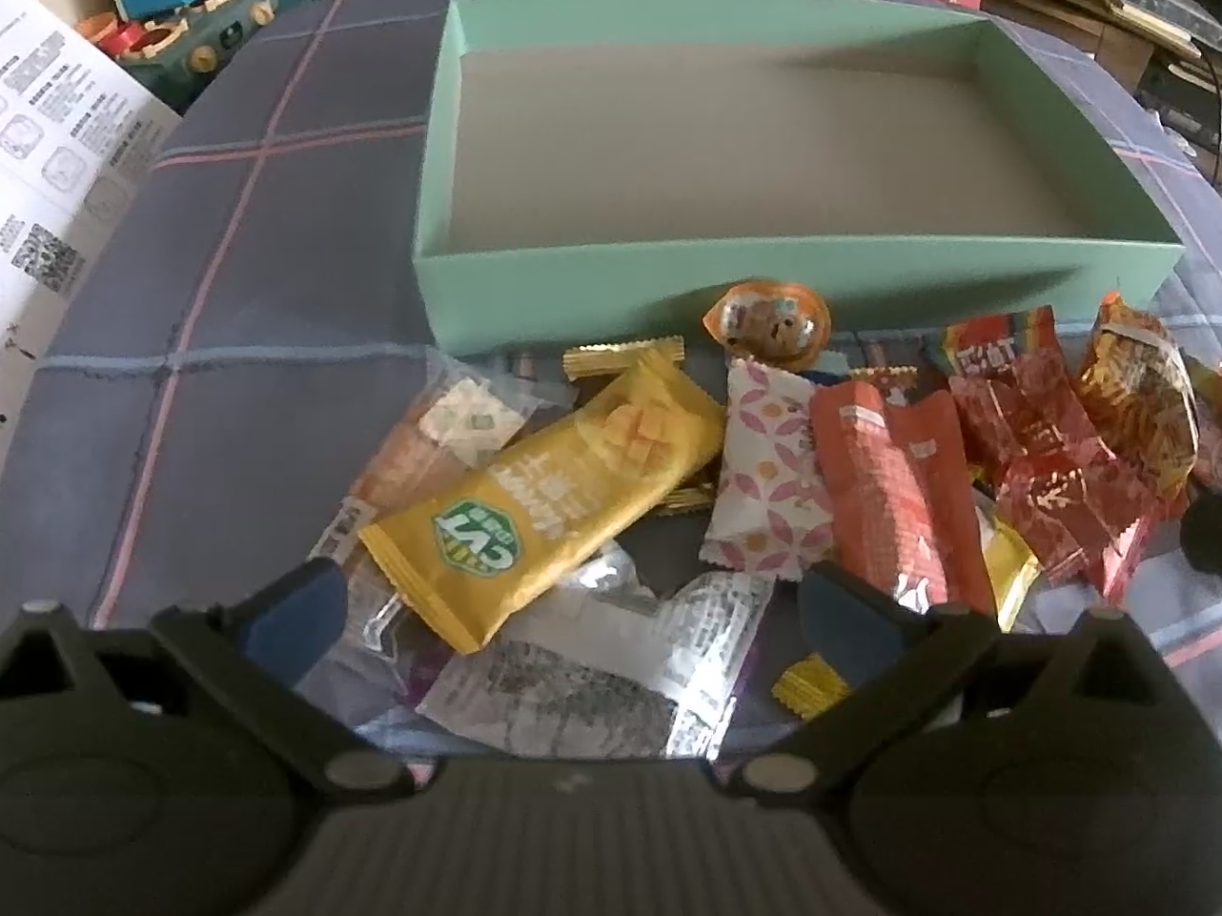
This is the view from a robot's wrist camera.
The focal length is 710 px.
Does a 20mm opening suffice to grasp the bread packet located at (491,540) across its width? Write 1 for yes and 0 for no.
0
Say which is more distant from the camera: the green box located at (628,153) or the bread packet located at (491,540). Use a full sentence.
Between the green box located at (628,153) and the bread packet located at (491,540), the more distant from the lens is the green box.
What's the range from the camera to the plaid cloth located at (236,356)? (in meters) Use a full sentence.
Seen from the camera, the plaid cloth located at (236,356) lies at a depth of 0.299m.
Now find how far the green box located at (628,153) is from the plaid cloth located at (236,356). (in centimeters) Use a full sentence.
From the plaid cloth located at (236,356) to the green box located at (628,153) it is 22.7cm.
